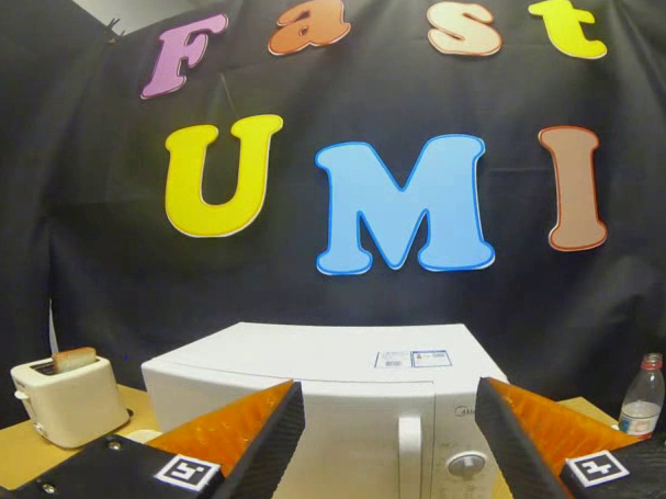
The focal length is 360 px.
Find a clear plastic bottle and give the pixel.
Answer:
(642,399)

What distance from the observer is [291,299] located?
28.02 inches

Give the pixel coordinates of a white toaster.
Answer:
[68,399]

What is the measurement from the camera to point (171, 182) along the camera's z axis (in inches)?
31.07

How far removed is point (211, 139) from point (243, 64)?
0.258m

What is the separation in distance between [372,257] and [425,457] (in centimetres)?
45.6

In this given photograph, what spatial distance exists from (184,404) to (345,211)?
1.621 ft

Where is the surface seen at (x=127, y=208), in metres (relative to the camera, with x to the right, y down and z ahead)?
(-0.526, -0.112, 0.801)

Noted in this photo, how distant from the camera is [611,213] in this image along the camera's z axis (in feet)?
1.851

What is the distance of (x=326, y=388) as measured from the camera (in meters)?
0.299

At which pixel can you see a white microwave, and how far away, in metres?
(341, 416), 0.289 metres

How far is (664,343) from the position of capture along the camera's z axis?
474mm

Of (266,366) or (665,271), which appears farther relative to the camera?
(665,271)

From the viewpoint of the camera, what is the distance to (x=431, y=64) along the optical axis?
0.686 m

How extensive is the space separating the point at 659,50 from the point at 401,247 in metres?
0.941

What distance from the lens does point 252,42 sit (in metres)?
0.805

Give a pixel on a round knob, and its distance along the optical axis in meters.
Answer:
[467, 464], 0.261 meters

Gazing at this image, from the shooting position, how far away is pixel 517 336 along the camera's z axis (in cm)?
59.9

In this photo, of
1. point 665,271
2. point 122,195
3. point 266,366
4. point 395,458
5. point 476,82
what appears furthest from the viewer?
point 122,195

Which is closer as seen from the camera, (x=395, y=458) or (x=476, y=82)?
(x=395, y=458)

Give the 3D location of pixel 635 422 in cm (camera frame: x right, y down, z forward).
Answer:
(35.3, 25.3, 26.8)
